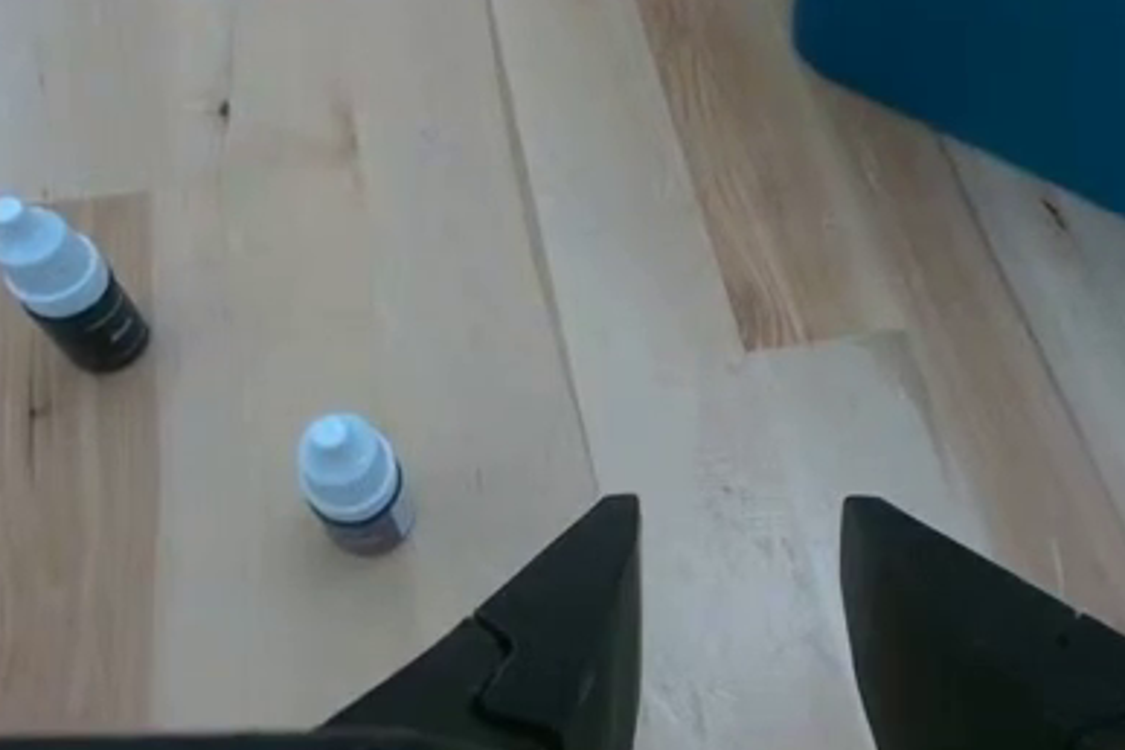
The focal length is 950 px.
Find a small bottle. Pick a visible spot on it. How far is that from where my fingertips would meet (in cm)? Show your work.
Where the fingertips would meet: pixel (741, 531), depth ≈ 10.9 cm
Small bottle: pixel (56, 274), depth ≈ 18.5 cm
Ahead = object depth - fingertip depth = 18.5 - 10.9 = 7.6 cm
Right of the fingertips ≈ -12.7 cm
Down from the fingertips ≈ -3.7 cm
Total distance = √(ahead² + right² + down²) = √(7.6² + (-12.7)² + (-3.7)²) = 15.3 cm
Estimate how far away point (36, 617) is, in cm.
19.0
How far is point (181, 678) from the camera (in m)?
0.188
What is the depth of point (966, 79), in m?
0.258
